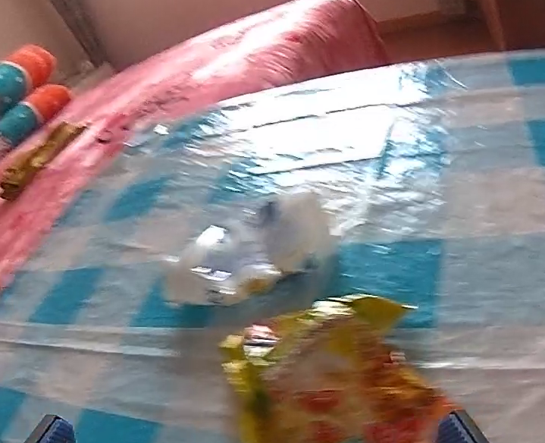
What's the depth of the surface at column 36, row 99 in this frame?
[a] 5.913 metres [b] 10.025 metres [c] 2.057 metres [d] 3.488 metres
c
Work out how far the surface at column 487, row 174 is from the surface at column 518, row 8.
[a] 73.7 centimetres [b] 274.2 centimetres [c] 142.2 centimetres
c
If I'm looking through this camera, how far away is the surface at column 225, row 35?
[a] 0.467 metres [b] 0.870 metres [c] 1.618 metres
c
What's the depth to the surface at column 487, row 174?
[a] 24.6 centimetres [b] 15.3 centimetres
a
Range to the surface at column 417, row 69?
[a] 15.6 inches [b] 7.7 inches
a
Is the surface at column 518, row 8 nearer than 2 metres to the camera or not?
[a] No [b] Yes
b
